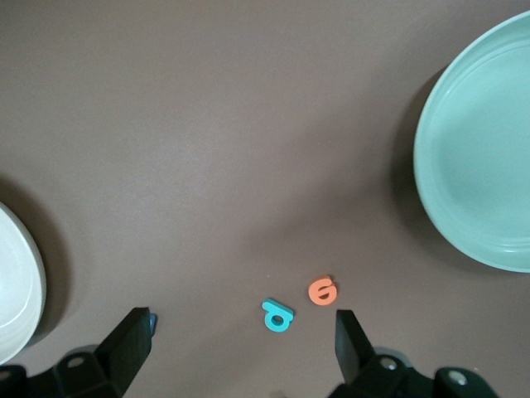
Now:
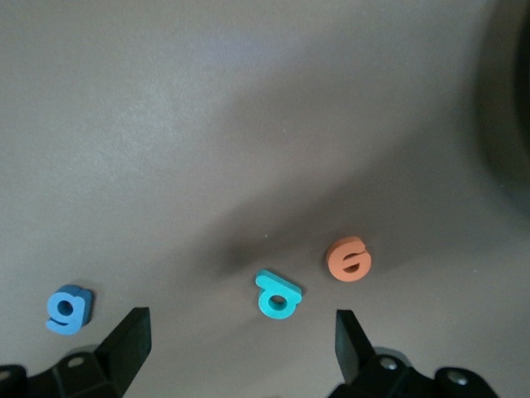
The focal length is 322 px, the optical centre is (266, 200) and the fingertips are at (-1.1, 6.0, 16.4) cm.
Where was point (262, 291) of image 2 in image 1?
[267, 312]
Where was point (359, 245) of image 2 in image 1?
[328, 280]
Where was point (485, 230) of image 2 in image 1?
[413, 270]
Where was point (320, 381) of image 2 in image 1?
[312, 379]
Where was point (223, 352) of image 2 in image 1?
[241, 357]
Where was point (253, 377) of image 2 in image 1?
[263, 376]
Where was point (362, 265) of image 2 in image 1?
[331, 294]
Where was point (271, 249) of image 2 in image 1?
[271, 285]
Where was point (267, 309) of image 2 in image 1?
[270, 325]
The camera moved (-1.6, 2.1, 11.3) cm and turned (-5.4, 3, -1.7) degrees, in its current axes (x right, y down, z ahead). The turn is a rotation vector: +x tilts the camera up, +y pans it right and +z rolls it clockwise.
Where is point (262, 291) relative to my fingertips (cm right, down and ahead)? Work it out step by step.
Match in image 1: (267, 312)
Lens distortion: small, but the point shifts too little to triangulate reliably
Depth ≈ 20.1 cm
Right of the camera = (x - centre x) · depth / focal length = (262 - 266) · 20.1 / 322 = -0.2 cm
Down from the camera = (y - centre y) · depth / focal length = (291 - 200) · 20.1 / 322 = 5.7 cm
From the fingertips = (right, down, depth) - fingertips = (-0.2, 5.7, 20.1) - (-1.1, 6.0, 16.4) = (0.9, -0.3, 3.7) cm
Is that point where the fingertips would close? no
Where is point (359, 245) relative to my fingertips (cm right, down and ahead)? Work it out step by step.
Match in image 1: (328, 280)
Lens distortion: small
Corrected for the turn = (328, 280) rotated by (5.4, -3, 1.7) degrees = (308, 249)
Shift in x = 308 - 359 = -51 px
Pixels from centre = 308 - 266 = 42 px
Depth = (focal length · move right - pixels from centre · move ahead) / shift = (322 · (-1.6) - 42 · 11.3) / (-51) = (-515.2 - 474.6) / (-51) = -989.8 / (-51) = 19.4 cm
Right of the camera = (x - centre x) · depth / focal length = (359 - 266) · 19.4 / 322 = 5.6 cm
Down from the camera = (y - centre y) · depth / focal length = (245 - 200) · 19.4 / 322 = 2.7 cm
From the fingertips = (right, down, depth) - fingertips = (5.6, 2.7, 19.4) - (-1.1, 6.0, 16.4) = (6.7, -3.3, 3.0) cm
Is that point where the fingertips would close? no
